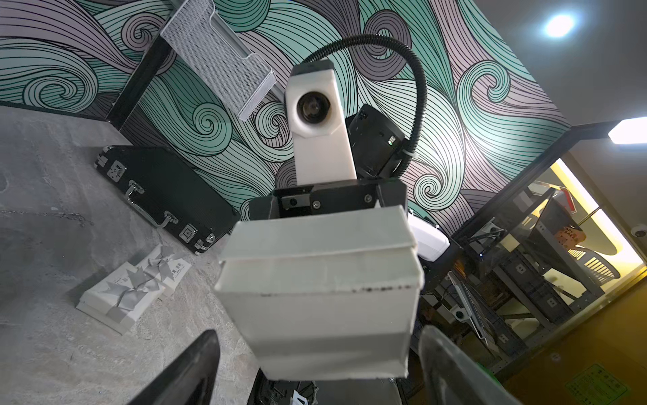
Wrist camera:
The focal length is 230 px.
[INFO] the box at (102, 301) left/right of gripper: Left.
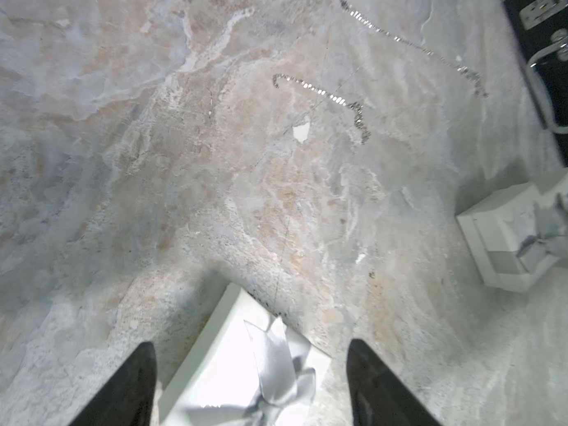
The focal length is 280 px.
[INFO] the bow at (287, 388) left/right of gripper: Right.
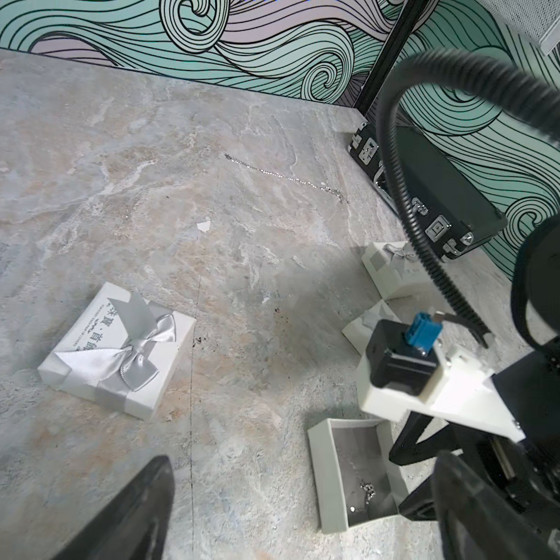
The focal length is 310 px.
[INFO] the grey bow at (114, 370) left/right of gripper: Left.
